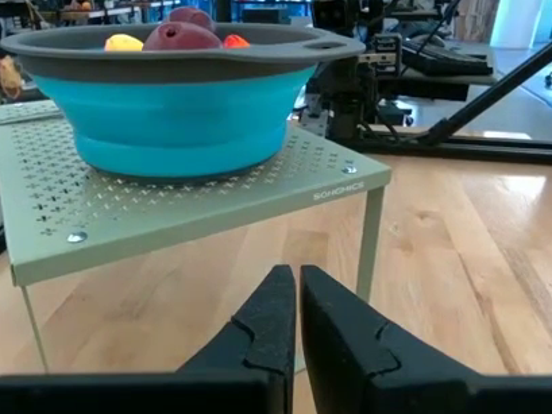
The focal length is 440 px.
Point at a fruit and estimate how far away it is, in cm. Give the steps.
Position in the image: (176, 35)
Endpoints: (148, 36), (213, 35)
Apparent size = sqrt((213 - 148)^2 + (36 - 35)^2) = 65 px
Real size ≈ 3.1 cm
Depth = focal length * real size / apparent size = 440 * 3.1 / 65 = 21.0 cm
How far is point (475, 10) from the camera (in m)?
4.456
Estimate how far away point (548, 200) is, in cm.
59.7
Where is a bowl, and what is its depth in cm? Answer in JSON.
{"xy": [176, 113], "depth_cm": 21.7}
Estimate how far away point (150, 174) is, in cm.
24.9
